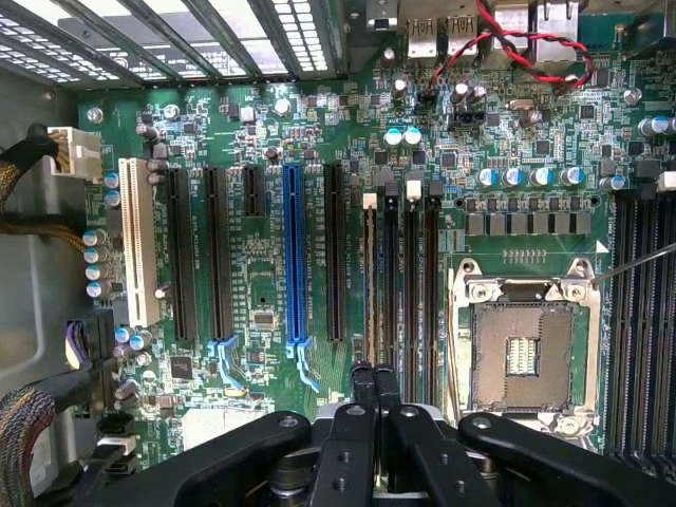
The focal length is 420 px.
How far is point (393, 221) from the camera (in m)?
0.208
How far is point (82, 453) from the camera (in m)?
0.228
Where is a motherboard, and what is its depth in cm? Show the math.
Position in the image: (292, 231)
Opposite edges: (88, 250), (617, 232)
Span in the image = √((617 − 88)² + (250 − 232)²) = 529 px
Actual span ≈ 27.1 cm
Distance = focal length × actual span / span in the image = 420 × 27.1 / 529 = 21.5 cm
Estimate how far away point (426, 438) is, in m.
0.094
